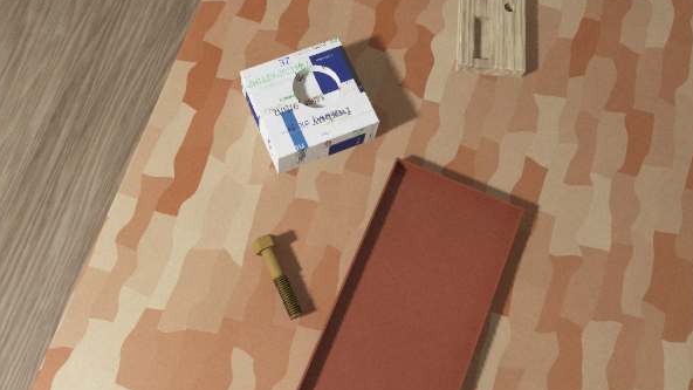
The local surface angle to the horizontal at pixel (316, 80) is 0°.
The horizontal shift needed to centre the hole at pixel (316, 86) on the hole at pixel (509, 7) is 6.7 inches.
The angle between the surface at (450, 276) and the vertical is 90°.
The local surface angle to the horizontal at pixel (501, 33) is 0°.
